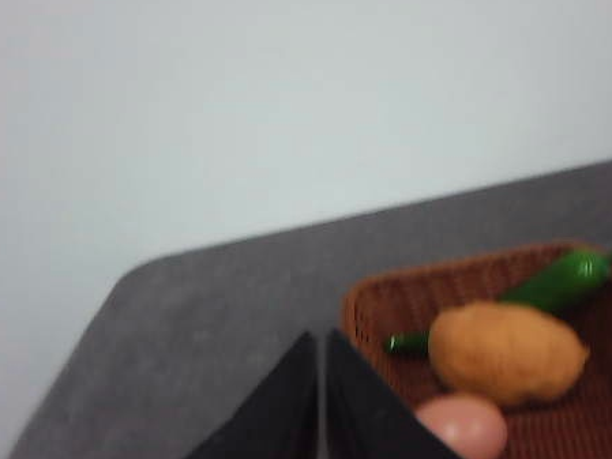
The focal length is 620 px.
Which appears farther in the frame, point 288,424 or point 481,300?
point 481,300

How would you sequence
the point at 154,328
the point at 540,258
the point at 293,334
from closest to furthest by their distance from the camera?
1. the point at 540,258
2. the point at 293,334
3. the point at 154,328

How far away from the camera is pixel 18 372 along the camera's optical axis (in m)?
0.837

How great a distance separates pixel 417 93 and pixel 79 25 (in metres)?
0.382

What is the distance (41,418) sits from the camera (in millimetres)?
532

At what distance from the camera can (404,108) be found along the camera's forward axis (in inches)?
28.22

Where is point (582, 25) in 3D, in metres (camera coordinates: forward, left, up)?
(0.683, -0.311, 0.230)

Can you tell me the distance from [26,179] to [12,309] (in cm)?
17.8

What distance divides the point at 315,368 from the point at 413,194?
2.196 ft

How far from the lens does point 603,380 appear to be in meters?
0.399

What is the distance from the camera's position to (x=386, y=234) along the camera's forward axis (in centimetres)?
70.2

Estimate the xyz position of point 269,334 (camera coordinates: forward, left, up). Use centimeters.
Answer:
(56.7, 3.3, -9.5)

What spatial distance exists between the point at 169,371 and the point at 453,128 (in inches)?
16.59

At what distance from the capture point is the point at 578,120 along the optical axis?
0.729 meters

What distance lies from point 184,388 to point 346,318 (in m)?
0.168

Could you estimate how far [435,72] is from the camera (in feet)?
2.300

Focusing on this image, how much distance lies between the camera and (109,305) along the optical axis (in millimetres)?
705

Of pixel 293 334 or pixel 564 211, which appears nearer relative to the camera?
pixel 293 334

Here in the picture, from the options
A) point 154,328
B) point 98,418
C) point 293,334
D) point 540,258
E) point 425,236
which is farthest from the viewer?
point 425,236

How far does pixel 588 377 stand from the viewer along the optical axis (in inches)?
15.88

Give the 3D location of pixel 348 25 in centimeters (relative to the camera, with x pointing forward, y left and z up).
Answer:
(67.7, -4.7, 22.7)

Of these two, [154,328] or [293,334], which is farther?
[154,328]

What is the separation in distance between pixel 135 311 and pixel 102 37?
30.1 cm
